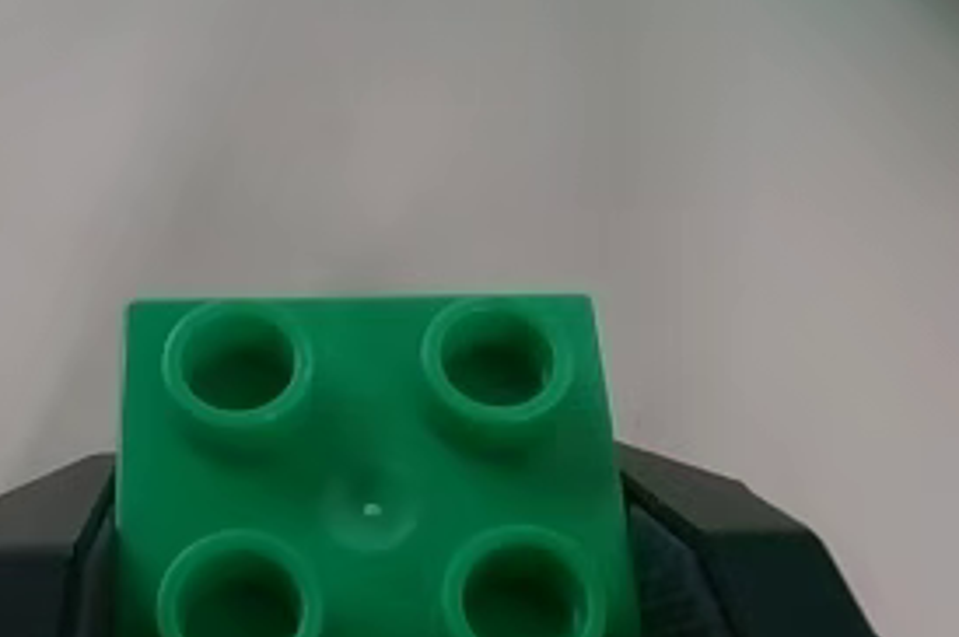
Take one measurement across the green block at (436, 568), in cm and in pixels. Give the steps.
Physical size ≈ 2.9 cm
Edges: (121, 573), (628, 566)
Size in the image = √((628 - 121)² + (573 - 566)²) = 507 px
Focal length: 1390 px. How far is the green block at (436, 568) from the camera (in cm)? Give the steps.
Depth = focal length · physical size / size in the image = 1390 · 2.9 / 507 = 8.0 cm
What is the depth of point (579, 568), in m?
0.077
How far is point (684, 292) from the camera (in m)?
0.117
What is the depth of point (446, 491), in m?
0.082
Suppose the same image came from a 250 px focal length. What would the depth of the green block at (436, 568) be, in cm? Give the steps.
Depth = focal length · physical size / size in the image = 250 · 2.9 / 507 = 1.4 cm
